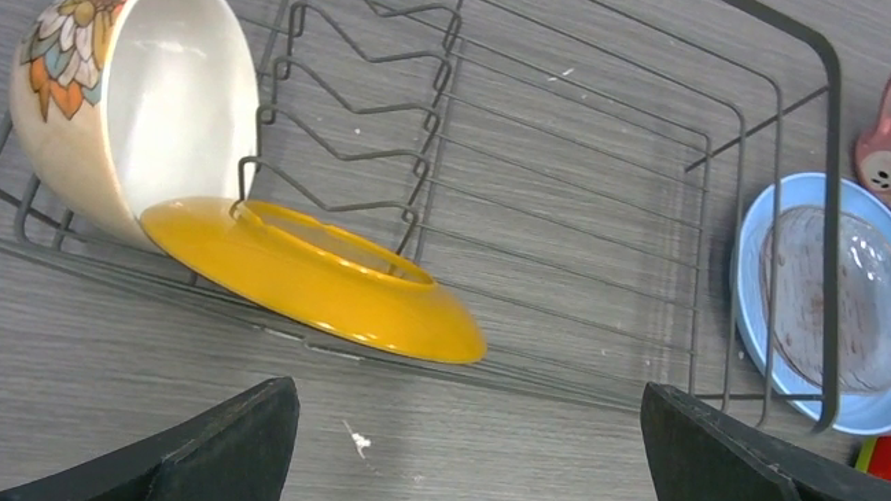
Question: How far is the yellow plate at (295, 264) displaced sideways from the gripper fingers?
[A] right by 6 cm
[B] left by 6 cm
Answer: B

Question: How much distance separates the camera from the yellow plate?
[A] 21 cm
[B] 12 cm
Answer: A

